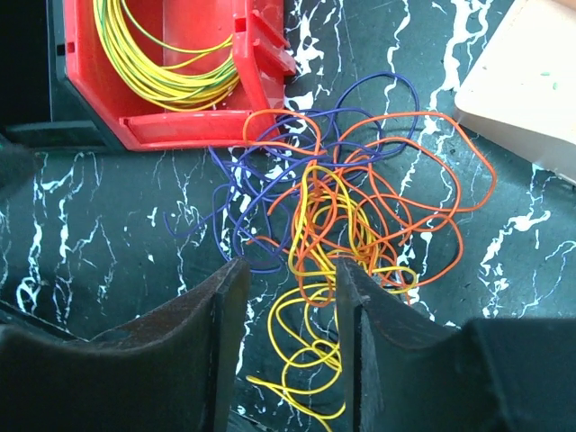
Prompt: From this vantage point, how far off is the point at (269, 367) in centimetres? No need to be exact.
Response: About 29 cm.

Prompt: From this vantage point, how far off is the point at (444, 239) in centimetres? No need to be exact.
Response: About 24 cm.

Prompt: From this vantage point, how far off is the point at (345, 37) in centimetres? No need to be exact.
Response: About 26 cm.

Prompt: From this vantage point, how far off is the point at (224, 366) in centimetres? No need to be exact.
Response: About 10 cm.

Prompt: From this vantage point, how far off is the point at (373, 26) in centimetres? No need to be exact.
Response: About 25 cm.

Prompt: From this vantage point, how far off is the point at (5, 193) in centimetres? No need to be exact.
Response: About 17 cm.

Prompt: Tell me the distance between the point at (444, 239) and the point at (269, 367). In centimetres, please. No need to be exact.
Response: About 16 cm.

